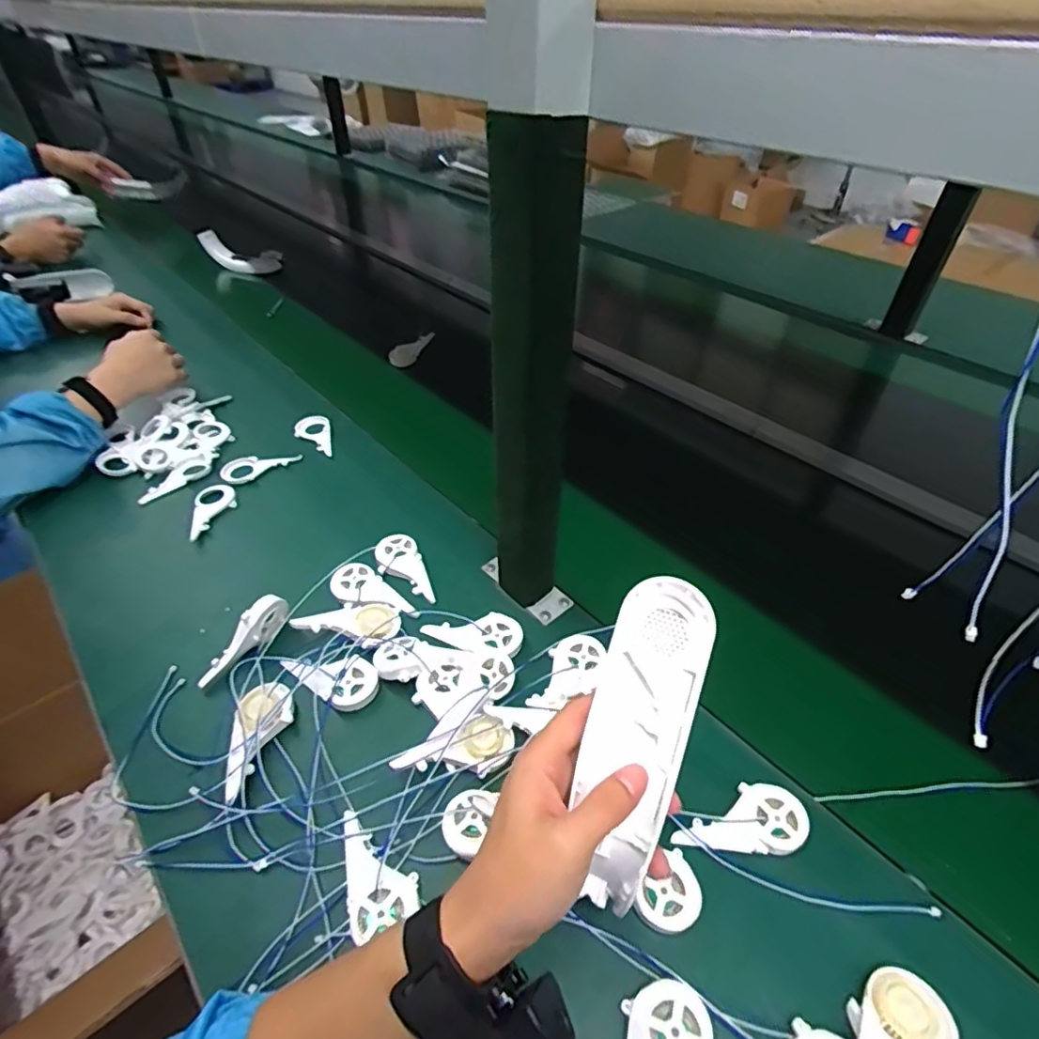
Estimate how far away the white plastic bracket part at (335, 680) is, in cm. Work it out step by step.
Opposite edges: (293, 676), (377, 669)
Real span ≈ 7.2 cm
Span in the image = √((377 - 293)² + (676 - 669)²) = 84 px
Focal length ≈ 570 px
Distance = focal length × real span / span in the image = 570 × 7.2 / 84 = 48.9 cm
